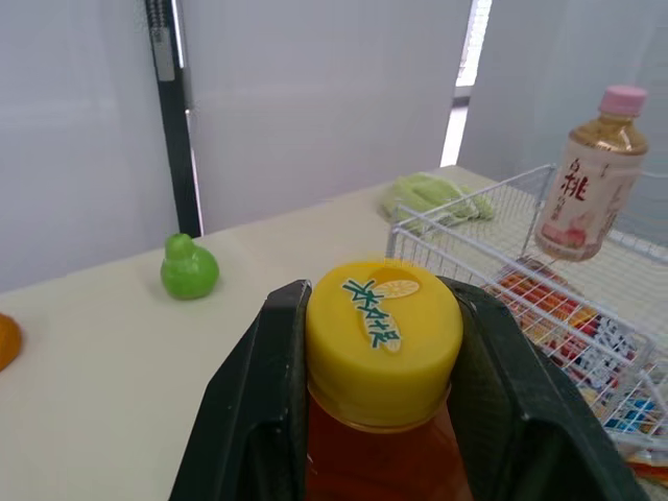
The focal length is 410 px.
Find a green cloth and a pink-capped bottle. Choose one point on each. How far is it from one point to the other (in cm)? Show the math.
Green cloth: at (423, 192), depth ≈ 74.1 cm
Pink-capped bottle: at (606, 148), depth ≈ 33.2 cm
Difference in the image plane ≈ 6.9 cm
Depth difference = 74.1 − 33.2 = 40.9 cm
Distance = √(difference in the image plane² + depth difference²) = √(6.9² + 40.9²) = 41.5 cm
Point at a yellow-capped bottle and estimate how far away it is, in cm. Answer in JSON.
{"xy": [383, 320], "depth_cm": 7.8}
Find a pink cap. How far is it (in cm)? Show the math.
Location: (622, 99)
Edges: (621, 113), (624, 85)
Size in pixels = √((624 − 621)² + (113 − 85)²) = 28 px
Actual size ≈ 2.2 cm
Depth = focal length × actual size / size in pixels = 410 × 2.2 / 28 = 32.2 cm
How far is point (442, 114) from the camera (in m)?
1.05
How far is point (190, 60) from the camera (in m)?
0.68
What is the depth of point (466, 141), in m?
1.12
